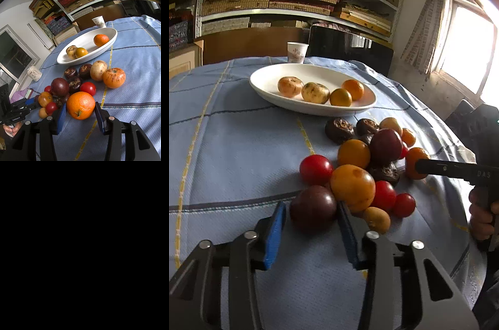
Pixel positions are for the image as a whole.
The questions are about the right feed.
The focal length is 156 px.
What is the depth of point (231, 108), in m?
0.230
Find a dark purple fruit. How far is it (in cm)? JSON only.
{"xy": [313, 215], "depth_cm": 10.6}
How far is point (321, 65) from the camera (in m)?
0.512
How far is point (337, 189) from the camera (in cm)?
12.6
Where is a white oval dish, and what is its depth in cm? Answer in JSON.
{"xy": [267, 83], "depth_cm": 28.2}
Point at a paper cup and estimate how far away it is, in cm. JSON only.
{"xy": [297, 51], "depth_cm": 40.6}
